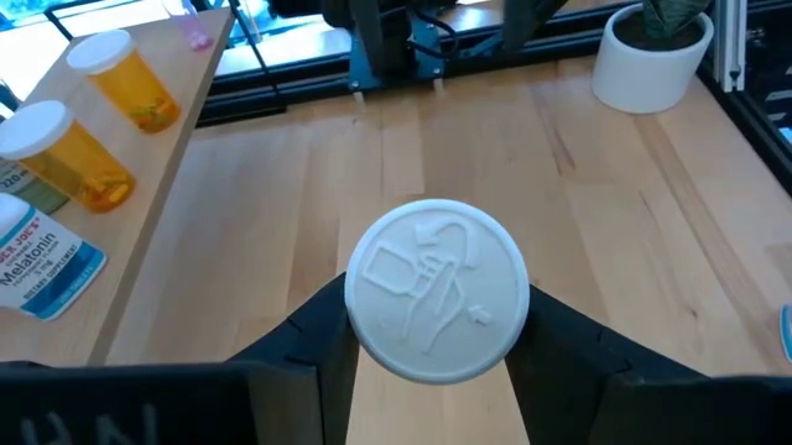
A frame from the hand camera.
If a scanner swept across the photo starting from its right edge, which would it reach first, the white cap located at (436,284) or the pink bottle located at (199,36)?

The white cap

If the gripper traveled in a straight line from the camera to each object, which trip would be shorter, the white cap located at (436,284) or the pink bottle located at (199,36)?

The white cap

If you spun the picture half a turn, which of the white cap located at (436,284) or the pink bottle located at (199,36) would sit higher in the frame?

The white cap

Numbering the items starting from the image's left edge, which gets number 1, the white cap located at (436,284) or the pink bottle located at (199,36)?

The pink bottle

